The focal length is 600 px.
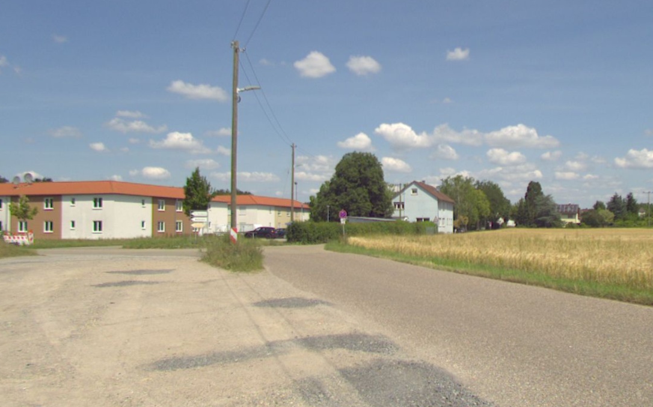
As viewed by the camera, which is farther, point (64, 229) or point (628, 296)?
point (64, 229)

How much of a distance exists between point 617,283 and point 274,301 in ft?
23.6

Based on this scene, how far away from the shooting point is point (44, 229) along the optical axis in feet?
256

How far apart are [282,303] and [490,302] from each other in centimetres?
373

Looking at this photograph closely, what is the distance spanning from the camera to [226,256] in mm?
21359

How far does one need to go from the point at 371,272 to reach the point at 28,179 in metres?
76.9

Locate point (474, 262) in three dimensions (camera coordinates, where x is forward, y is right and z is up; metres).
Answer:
(18.77, 4.73, -1.83)

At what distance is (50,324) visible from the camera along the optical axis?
970 centimetres

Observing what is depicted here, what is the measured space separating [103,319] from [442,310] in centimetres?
553

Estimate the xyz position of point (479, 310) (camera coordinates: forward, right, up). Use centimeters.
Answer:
(932, 243, -165)

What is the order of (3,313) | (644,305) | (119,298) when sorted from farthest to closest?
(119,298) → (3,313) → (644,305)

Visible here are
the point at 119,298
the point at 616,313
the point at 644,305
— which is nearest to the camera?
the point at 616,313

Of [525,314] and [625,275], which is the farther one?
[625,275]

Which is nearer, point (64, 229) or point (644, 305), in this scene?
point (644, 305)

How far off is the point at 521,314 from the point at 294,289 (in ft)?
20.8

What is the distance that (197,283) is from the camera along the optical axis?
16.4 m

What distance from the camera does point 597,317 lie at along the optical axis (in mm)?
8238

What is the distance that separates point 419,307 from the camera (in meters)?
10.0

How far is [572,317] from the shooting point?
830 centimetres

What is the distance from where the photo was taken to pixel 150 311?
35.5 ft

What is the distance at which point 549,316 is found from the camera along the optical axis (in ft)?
27.8

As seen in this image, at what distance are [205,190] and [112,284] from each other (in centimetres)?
3689

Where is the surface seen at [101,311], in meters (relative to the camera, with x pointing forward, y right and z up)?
(10.90, -3.90, -1.85)
